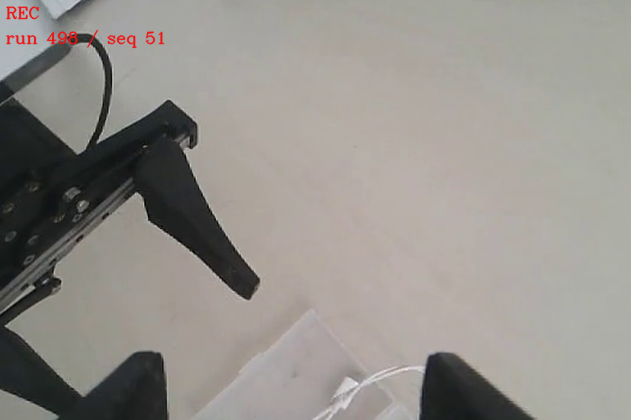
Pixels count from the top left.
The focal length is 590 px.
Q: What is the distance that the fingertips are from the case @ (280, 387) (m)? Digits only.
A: 0.281
